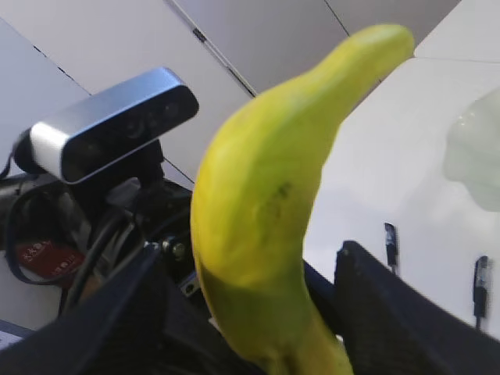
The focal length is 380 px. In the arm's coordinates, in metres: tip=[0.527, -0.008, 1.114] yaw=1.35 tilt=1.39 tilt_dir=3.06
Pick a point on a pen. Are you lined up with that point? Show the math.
Pen: at (389, 237)
Where the gripper would land, going straight down: below the picture
Offset right in the picture ≈ -0.019 m
Offset up in the picture ≈ 0.272 m
Picture right, in the arm's axes = (cos(yaw), sin(yaw)) = (cos(1.35), sin(1.35)) = (0.219, 0.976)
Picture up, in the arm's axes = (-sin(yaw), cos(yaw)) = (-0.976, 0.219)
Move = offset right × picture right + offset up × picture up = -0.019 × (0.219, 0.976) + 0.272 × (-0.976, 0.219) = (-0.270, 0.041) m
Target = tip + move = (0.527, -0.008) + (-0.270, 0.041) = (0.257, 0.033) m
Distance to move = √((-0.270)² + 0.041²) = 0.273 m
Lined up (within 0.02 m)? 0.273 ≥ 0.02, so no
